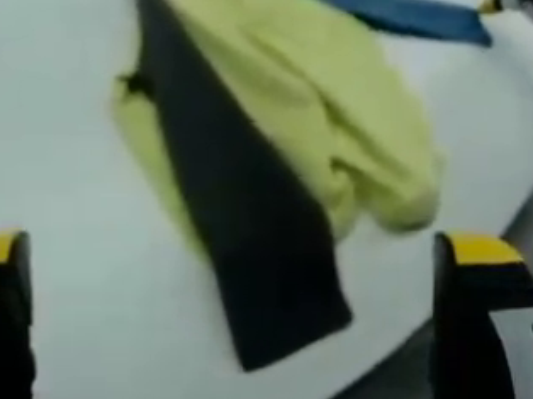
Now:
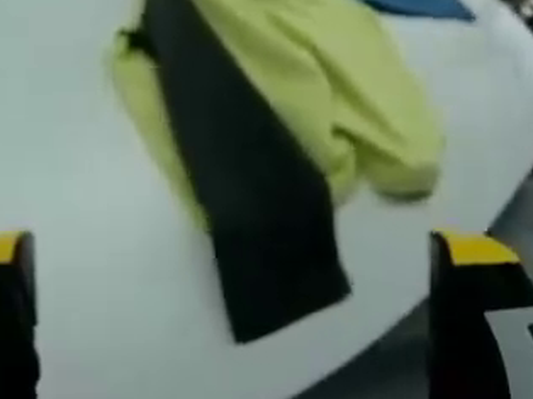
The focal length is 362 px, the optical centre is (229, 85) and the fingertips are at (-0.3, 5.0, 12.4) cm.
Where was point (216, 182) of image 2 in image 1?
[217, 222]
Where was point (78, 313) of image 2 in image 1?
[79, 337]
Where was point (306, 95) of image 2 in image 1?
[303, 127]
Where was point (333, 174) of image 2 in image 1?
[333, 207]
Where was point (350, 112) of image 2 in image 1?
[348, 144]
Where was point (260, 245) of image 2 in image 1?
[263, 276]
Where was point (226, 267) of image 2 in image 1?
[230, 301]
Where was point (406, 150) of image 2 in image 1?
[405, 180]
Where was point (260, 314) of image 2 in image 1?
[265, 342]
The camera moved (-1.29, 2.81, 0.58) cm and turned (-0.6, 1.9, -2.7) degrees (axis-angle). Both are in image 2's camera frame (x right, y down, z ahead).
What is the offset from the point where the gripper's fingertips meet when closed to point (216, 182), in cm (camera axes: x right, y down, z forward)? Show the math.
Same point in image 1: (217, 222)
Lens distortion: too large to triangulate
Depth by eye ≈ 23.1 cm
Right of the camera ≈ -0.8 cm
Down from the camera ≈ 6.4 cm
Offset = (right, down, depth) - fingertips = (-0.8, 6.4, 23.1) - (-0.3, 5.0, 12.4) = (-0.5, 1.4, 10.7) cm
Is that point where the fingertips would close? no
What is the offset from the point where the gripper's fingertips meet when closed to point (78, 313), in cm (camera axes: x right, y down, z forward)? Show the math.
Same point in image 1: (79, 337)
Lens distortion: too large to triangulate
Depth by eye ≈ 16.8 cm
Right of the camera ≈ -8.8 cm
Down from the camera ≈ 13.4 cm
Offset = (right, down, depth) - fingertips = (-8.8, 13.4, 16.8) - (-0.3, 5.0, 12.4) = (-8.5, 8.4, 4.4) cm
Is that point where the fingertips would close? no
